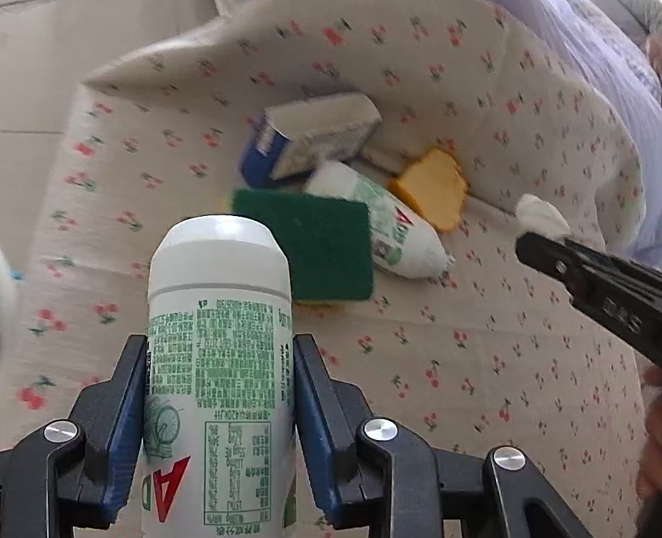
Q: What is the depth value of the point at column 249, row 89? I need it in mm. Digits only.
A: 292
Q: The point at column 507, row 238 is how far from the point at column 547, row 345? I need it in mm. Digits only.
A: 106
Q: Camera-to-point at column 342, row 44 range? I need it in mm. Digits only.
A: 257
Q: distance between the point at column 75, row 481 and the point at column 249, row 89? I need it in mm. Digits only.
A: 285
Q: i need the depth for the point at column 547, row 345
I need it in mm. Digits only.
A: 358
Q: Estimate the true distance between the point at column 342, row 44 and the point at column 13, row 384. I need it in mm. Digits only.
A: 272
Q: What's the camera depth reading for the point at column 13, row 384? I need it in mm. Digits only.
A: 158
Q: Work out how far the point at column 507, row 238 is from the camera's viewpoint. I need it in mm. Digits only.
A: 396
